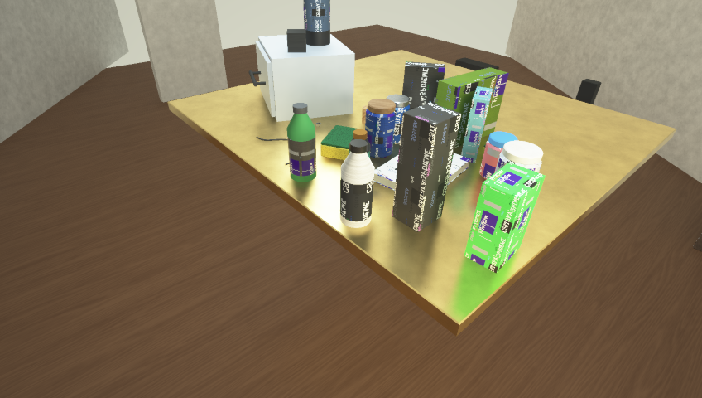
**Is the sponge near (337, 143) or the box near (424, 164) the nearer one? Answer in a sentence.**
It looks like the box is nearer.

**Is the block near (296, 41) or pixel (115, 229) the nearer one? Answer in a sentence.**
It looks like the block near (296, 41) is nearer.

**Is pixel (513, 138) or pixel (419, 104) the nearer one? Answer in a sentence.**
It looks like pixel (513, 138) is nearer.

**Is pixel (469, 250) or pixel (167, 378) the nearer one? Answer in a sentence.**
It looks like pixel (469, 250) is nearer.

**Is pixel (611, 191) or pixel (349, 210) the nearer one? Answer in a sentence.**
It looks like pixel (349, 210) is nearer.

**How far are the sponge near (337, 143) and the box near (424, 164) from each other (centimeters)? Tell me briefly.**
About 33.5 centimetres apart.

